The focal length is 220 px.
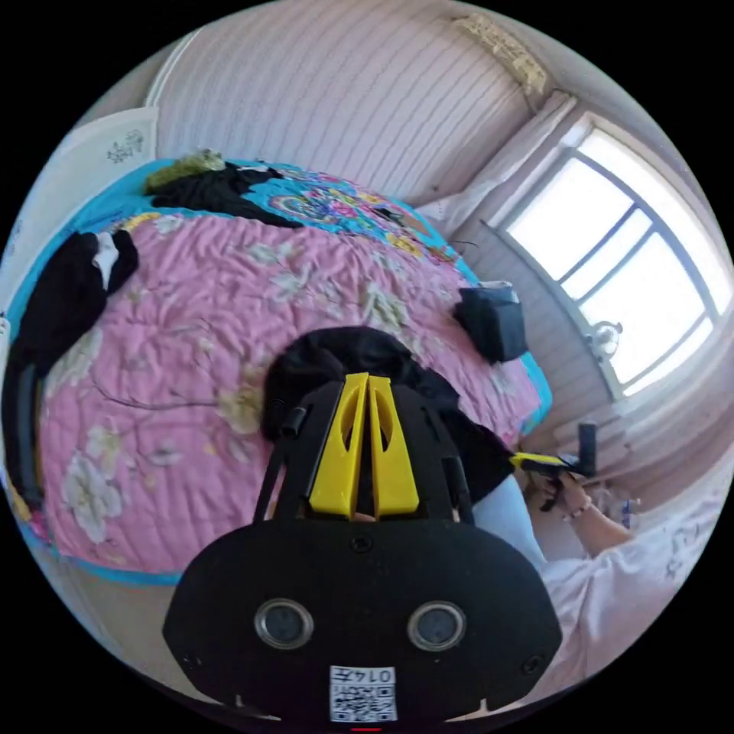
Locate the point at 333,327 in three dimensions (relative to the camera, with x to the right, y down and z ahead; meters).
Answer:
(-0.112, -0.142, 0.641)

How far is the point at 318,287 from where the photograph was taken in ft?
2.32

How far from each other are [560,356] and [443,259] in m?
1.65

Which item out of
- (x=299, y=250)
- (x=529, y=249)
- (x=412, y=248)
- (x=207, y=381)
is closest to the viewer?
(x=207, y=381)

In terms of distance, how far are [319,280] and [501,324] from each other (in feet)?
2.72

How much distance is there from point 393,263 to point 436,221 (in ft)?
6.89

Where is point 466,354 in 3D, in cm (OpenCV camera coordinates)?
(44.3, -9.1, 92.7)

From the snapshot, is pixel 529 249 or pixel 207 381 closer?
pixel 207 381

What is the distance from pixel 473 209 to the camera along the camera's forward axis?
89.23 inches

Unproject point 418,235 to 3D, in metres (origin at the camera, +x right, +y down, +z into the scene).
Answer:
(0.431, -1.238, 1.655)

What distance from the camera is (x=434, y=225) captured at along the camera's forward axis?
2.38 meters

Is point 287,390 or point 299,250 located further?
point 299,250

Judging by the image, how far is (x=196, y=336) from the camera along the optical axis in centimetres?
40.2

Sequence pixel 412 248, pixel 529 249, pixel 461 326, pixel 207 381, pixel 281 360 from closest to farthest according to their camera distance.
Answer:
pixel 207 381 → pixel 281 360 → pixel 461 326 → pixel 412 248 → pixel 529 249

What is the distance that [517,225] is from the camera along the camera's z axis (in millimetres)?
2099

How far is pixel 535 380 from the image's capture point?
4.056 ft

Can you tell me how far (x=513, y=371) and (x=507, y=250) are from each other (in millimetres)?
2044

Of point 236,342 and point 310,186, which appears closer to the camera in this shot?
point 236,342

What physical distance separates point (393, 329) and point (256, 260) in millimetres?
547

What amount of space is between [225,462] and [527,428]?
131.3cm

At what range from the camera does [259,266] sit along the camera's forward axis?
24.17 inches

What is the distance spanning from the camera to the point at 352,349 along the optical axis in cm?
55.7

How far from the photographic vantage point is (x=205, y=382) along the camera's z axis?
37.2 cm
